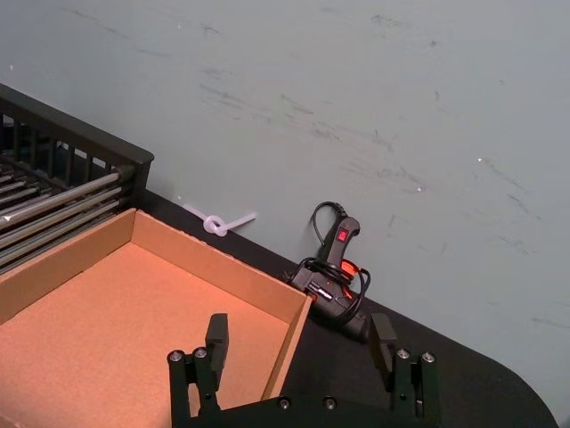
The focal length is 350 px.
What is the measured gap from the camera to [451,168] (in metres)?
0.35

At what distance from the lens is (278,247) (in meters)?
0.44

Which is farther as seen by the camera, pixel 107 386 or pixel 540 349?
pixel 540 349

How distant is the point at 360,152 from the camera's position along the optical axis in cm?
37.0

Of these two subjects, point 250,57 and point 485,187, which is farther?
point 250,57

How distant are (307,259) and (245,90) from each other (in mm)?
198

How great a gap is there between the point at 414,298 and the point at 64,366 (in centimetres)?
34.9

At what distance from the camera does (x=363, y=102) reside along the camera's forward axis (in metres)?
0.35

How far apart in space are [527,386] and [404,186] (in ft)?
0.88

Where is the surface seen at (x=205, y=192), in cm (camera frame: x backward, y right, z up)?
(-44.8, -10.5, 3.5)

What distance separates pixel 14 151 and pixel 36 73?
15.6 cm

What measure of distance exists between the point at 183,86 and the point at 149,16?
3.30 inches

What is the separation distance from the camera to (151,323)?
0.952ft

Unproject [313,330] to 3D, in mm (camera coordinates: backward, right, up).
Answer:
(-351, 27, -111)

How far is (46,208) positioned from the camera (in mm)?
255

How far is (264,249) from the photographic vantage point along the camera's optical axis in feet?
1.47

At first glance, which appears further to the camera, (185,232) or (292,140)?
(185,232)

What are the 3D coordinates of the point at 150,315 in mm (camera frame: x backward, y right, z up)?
(-297, -117, -82)

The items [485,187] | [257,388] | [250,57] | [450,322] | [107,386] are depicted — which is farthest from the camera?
[450,322]

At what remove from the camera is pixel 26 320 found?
0.25 metres

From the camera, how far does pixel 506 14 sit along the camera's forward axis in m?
0.29

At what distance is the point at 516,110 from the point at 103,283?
40.0 centimetres

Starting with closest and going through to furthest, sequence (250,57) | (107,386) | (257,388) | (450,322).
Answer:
(107,386)
(257,388)
(250,57)
(450,322)
